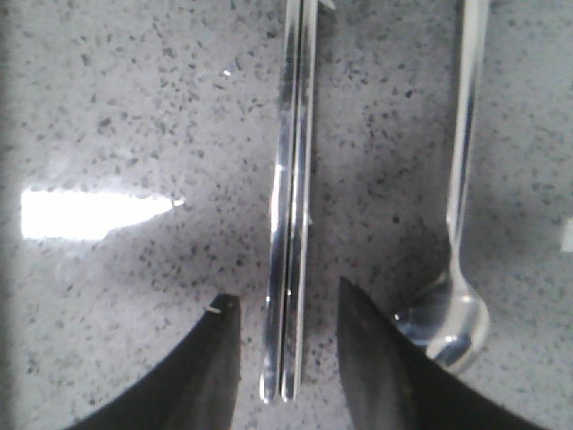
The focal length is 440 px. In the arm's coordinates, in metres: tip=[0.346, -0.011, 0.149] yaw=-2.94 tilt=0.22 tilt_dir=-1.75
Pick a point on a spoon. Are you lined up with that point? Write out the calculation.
Spoon: pixel (444, 322)
Going straight down, the gripper lands at: (285, 282)
Gap right in the picture: about 0.056 m
Gap up in the picture: about -0.019 m
Picture right, in the arm's axes = (cos(yaw), sin(yaw)) = (cos(-2.94), sin(-2.94)) = (-0.980, -0.200)
Picture up, in the arm's axes = (-sin(yaw), cos(yaw)) = (0.200, -0.980)
Move = gap right * picture right + gap up * picture up = 0.056 * (-0.980, -0.200) + (-0.019) * (0.200, -0.980) = (-0.059, 0.007) m
New position = tip + move = (0.346, -0.011) + (-0.059, 0.007) = (0.287, -0.004) m
Length of the move = sqrt((-0.059)^2 + 0.007^2) = 0.059 m
Lined up (within 0.02 m)? 0.059 >= 0.02, so no
